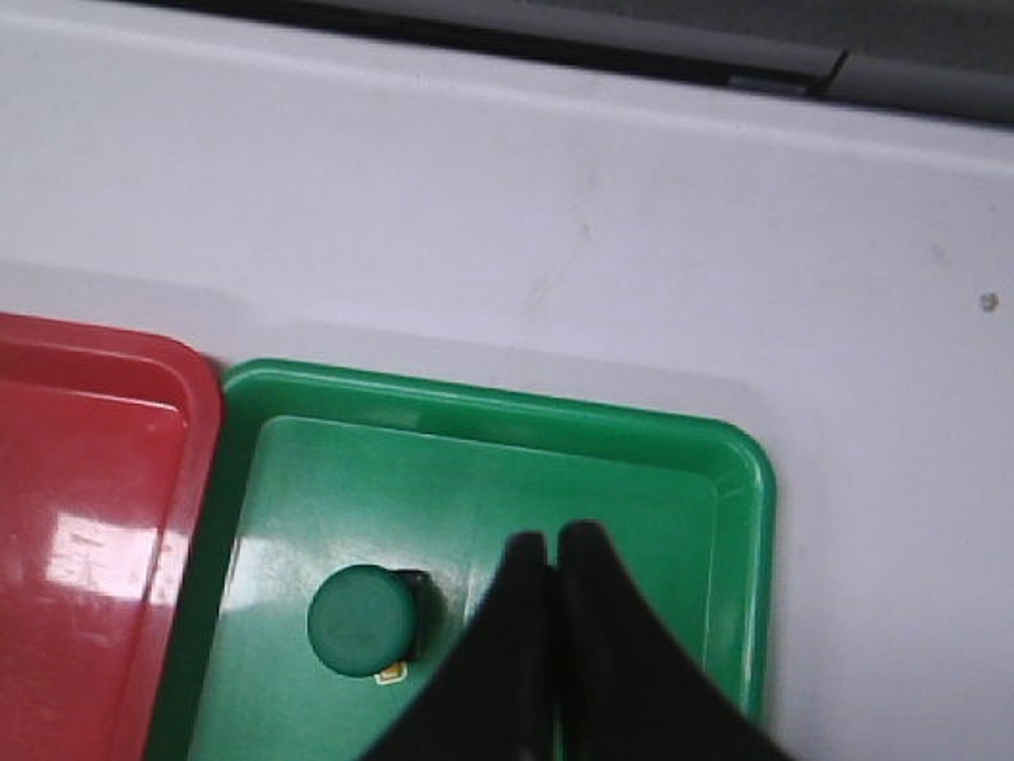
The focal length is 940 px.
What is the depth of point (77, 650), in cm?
39.8
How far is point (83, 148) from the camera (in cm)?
46.4
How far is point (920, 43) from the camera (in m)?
0.412
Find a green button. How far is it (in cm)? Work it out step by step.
Location: (363, 613)
Edges: (362, 565), (362, 675)
Span in pixels = 675 - 565 = 110 px
Real span ≈ 3.7 cm
Depth = focal length * real span / span in pixels = 940 * 3.7 / 110 = 31.6 cm
